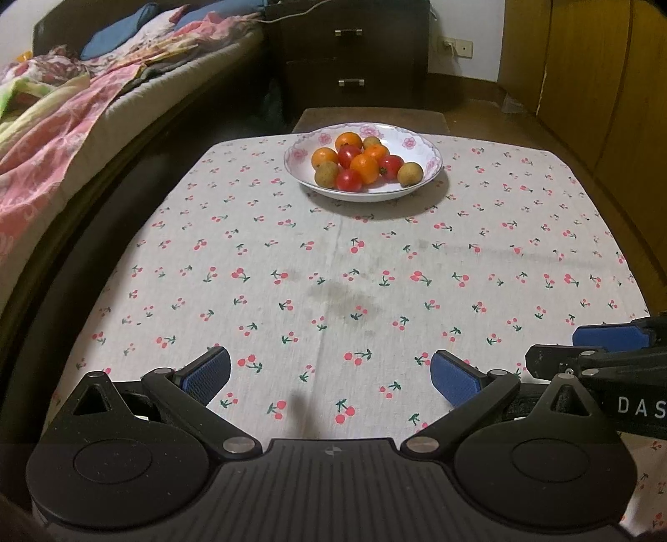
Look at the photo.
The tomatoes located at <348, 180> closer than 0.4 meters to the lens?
yes
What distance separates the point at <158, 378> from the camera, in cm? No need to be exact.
9 centimeters
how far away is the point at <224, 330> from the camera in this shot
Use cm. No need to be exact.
24 centimeters
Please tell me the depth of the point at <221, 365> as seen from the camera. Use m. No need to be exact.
0.13 meters
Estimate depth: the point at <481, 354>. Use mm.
213 millimeters
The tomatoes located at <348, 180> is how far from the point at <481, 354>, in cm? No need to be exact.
21 centimeters
